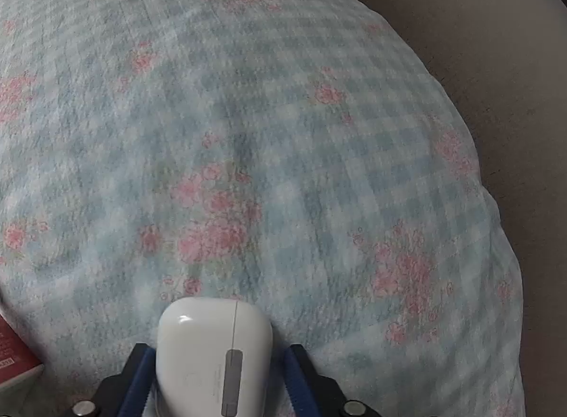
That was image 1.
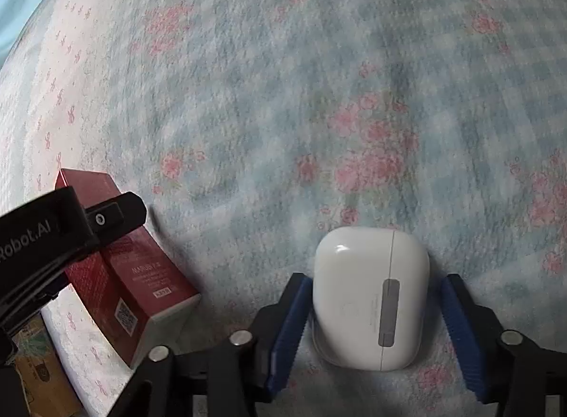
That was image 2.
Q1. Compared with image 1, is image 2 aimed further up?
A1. no

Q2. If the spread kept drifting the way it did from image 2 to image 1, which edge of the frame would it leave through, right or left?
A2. left

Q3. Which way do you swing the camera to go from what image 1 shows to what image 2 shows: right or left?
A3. left

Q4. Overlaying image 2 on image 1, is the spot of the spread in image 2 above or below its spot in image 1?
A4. above

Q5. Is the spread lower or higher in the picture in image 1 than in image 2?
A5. lower

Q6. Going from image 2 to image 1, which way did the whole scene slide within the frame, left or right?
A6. left

